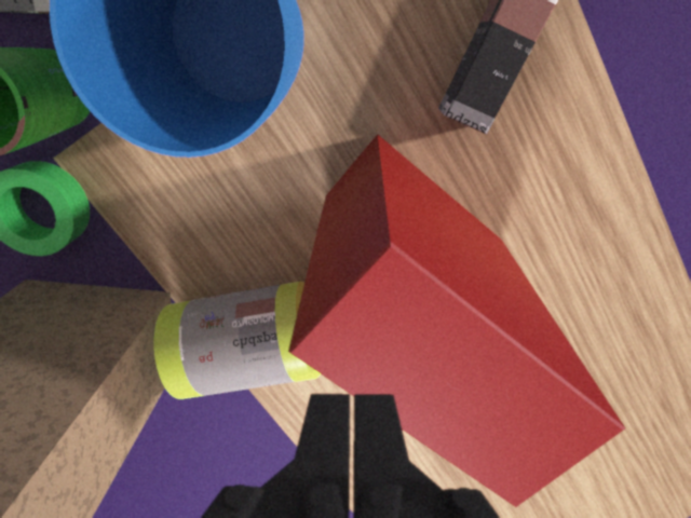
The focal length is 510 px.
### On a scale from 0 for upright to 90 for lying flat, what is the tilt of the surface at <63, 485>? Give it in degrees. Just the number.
0

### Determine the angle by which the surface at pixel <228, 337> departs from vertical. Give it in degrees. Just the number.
54

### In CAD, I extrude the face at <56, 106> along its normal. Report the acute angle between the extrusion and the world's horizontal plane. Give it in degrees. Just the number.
2

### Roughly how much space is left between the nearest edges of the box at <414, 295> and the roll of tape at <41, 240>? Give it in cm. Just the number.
14

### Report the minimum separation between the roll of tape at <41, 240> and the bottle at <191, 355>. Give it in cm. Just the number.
7

